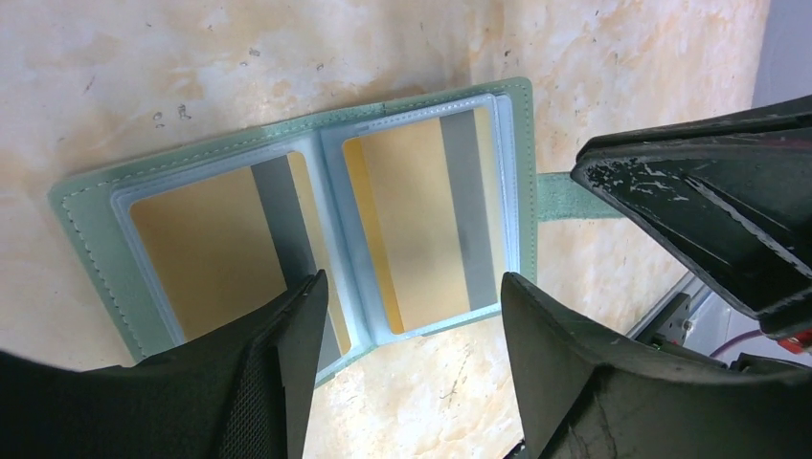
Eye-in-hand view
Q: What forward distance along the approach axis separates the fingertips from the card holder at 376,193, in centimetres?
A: 2.2
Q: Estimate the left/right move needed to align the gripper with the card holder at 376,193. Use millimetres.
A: left: 13
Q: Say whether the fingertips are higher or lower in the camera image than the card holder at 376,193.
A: lower
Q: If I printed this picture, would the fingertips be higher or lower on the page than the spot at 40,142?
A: lower
